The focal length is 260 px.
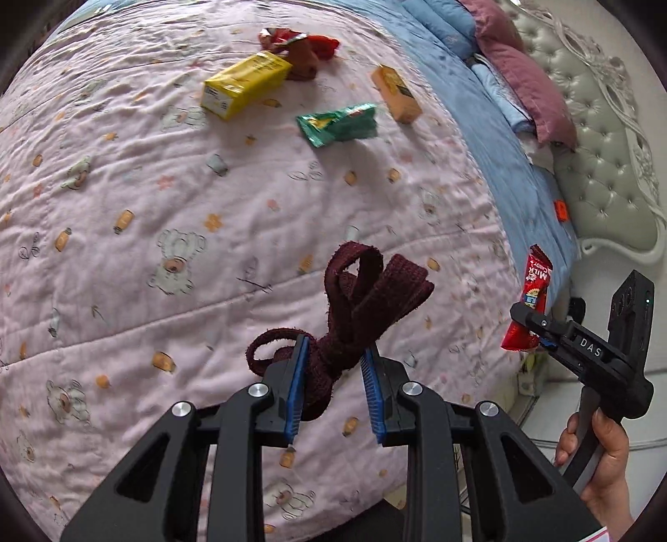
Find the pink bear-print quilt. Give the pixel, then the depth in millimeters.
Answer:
(167, 188), 191 millimeters

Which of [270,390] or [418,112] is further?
[418,112]

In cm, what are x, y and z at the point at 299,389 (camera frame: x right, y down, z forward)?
(-1.3, 4.1, 8.9)

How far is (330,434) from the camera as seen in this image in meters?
0.221

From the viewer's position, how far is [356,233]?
27.5cm

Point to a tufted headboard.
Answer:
(605, 146)

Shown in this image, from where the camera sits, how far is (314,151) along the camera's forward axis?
0.885 ft

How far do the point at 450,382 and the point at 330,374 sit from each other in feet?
0.877

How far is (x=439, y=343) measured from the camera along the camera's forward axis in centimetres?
30.1

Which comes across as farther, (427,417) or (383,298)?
(383,298)

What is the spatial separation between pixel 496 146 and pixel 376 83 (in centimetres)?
48.2

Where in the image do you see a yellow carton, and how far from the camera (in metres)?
(244, 86), 0.207 metres

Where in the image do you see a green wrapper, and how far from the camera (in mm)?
(338,124), 263 mm

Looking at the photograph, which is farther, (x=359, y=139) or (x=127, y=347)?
(x=359, y=139)

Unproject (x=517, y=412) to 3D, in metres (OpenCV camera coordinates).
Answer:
(1.228, 0.896, 1.213)

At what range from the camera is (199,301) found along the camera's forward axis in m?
0.192

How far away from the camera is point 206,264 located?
0.199m

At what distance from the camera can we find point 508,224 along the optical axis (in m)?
0.489

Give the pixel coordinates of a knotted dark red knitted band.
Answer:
(367, 292)

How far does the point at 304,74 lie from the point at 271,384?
1.256ft

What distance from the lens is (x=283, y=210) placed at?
23.9 cm

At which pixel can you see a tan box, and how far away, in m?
[396, 94], 0.324 m

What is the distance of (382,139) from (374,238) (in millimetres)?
160
